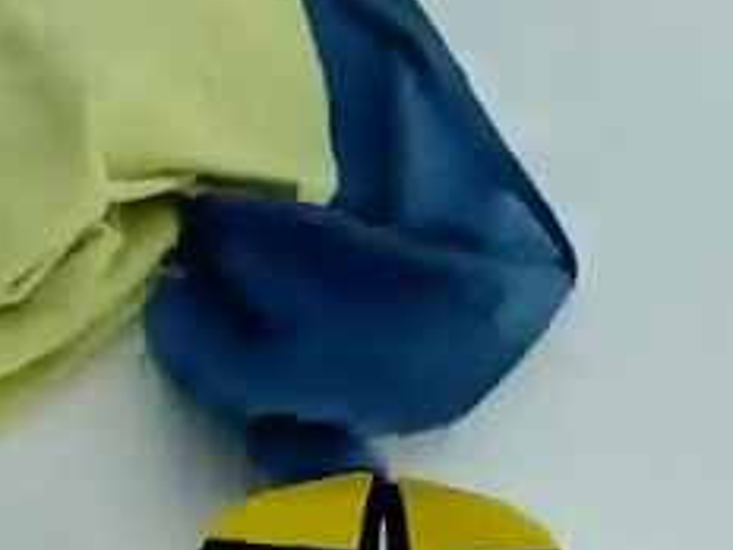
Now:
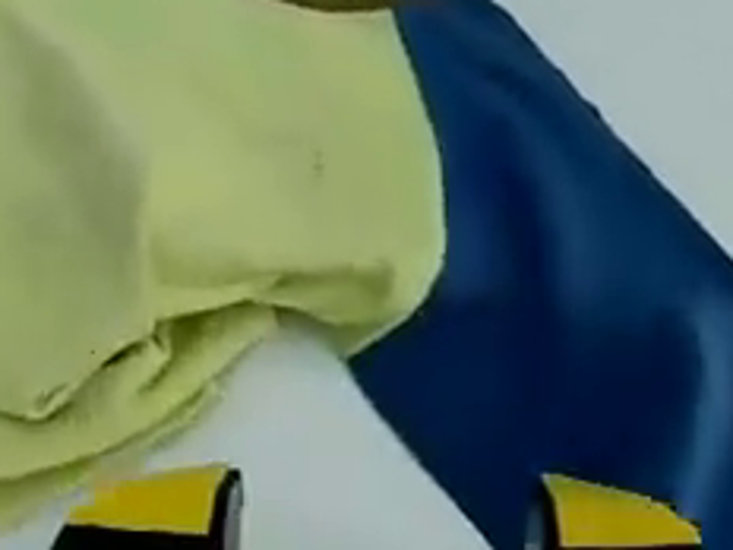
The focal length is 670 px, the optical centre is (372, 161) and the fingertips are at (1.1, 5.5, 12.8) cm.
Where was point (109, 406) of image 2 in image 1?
[68, 294]
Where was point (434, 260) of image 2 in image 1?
[327, 186]
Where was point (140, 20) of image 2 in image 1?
out of view
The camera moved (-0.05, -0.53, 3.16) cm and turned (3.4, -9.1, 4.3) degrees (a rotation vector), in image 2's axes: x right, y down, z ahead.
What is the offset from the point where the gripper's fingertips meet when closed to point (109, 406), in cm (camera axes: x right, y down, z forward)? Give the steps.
Match in image 1: (68, 294)
Lens distortion: too large to triangulate
Estimated depth ≈ 16.9 cm
Right of the camera ≈ -7.4 cm
Down from the camera ≈ 6.9 cm
Offset = (right, down, depth) - fingertips = (-7.4, 6.9, 16.9) - (1.1, 5.5, 12.8) = (-8.5, 1.4, 4.1) cm
Would closing now pinch that exact spot? no
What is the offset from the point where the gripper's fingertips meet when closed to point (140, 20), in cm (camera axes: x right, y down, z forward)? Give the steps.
Match in image 1: out of view, so can't triangulate
Estimated depth ≈ 30.7 cm
Right of the camera ≈ -11.3 cm
Down from the camera ≈ -6.9 cm
Offset = (right, down, depth) - fingertips = (-11.3, -6.9, 30.7) - (1.1, 5.5, 12.8) = (-12.4, -12.4, 17.9) cm
Would closing now pinch that exact spot? no
